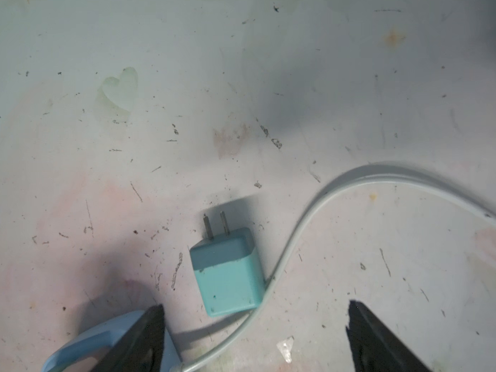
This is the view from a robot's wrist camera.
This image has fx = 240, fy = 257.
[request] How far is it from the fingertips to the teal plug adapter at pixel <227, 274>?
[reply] 0.06 metres.
